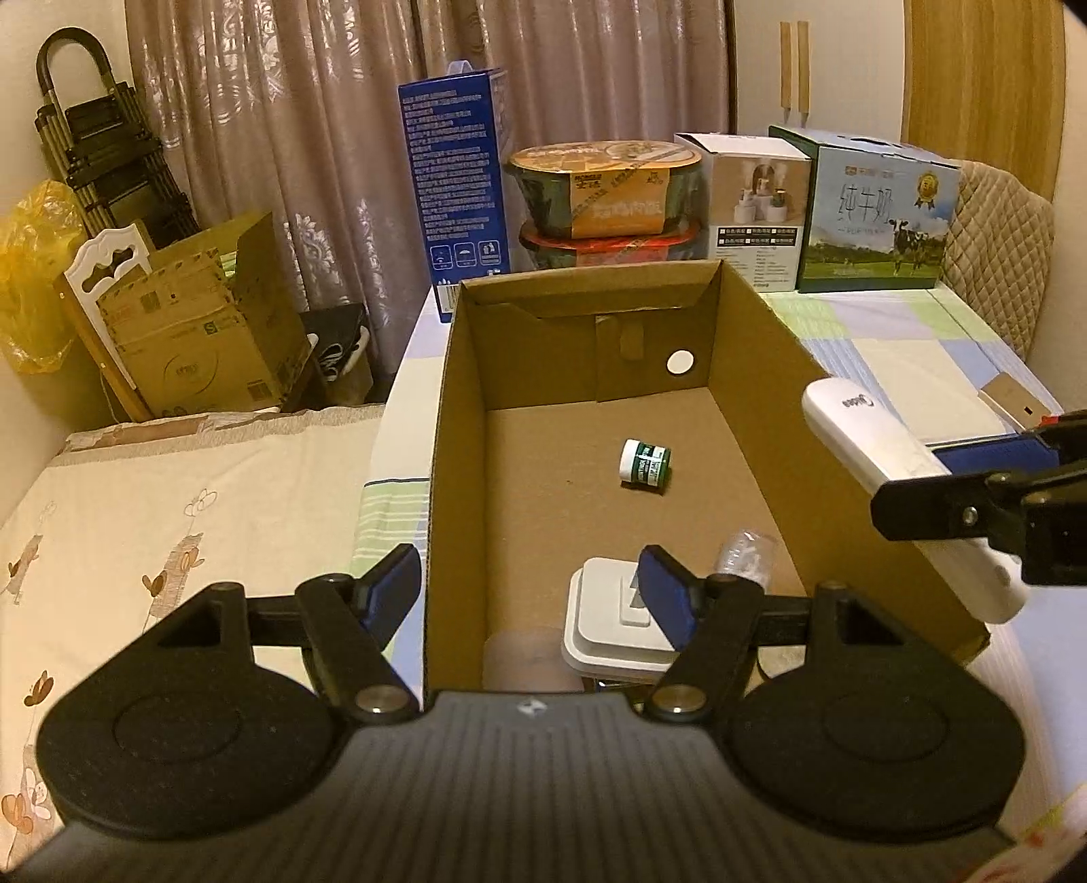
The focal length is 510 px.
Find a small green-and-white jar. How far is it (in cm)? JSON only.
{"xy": [644, 462], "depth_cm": 35.2}
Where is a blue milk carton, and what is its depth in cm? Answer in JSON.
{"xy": [459, 191], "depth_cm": 46.8}
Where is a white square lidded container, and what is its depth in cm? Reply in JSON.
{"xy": [615, 622], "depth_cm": 23.0}
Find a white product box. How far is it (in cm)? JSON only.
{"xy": [755, 204], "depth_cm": 49.9}
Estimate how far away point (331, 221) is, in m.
1.457
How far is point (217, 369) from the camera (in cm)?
96.1
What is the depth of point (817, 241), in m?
0.523
